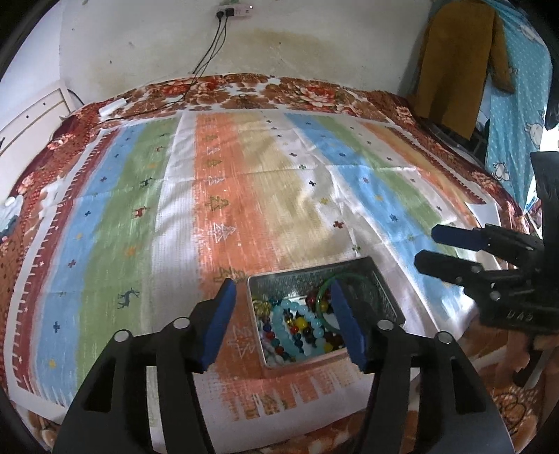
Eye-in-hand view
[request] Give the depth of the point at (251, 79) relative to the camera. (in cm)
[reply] 83.1 centimetres
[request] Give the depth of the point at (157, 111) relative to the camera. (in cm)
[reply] 63.4 centimetres
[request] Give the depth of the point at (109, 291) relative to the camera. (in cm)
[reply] 20.4 centimetres
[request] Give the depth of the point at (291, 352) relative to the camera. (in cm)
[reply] 20.3 centimetres
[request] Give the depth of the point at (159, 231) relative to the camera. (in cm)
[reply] 28.7 centimetres
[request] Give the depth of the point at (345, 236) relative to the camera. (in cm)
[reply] 33.5 centimetres
